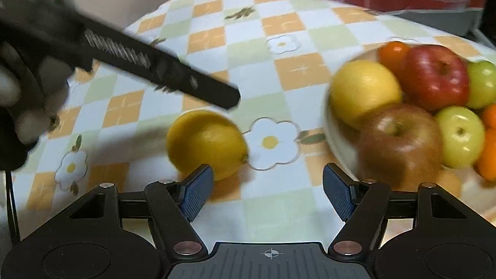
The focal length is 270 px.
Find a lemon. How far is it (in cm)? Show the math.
Position in the image: (200, 136)
Endpoints: (166, 137), (247, 151)
Size in the image = √((247 - 166)² + (151 - 137)²) = 82 px
Real size ≈ 6.1 cm
Depth = focal length × real size / size in the image = 270 × 6.1 / 82 = 20.1 cm
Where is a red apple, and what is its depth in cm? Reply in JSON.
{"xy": [435, 79], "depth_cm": 18.7}
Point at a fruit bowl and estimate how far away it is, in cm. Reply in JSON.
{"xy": [484, 197], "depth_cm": 15.3}
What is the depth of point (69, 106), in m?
0.334
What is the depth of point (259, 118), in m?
0.262
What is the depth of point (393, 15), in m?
0.910
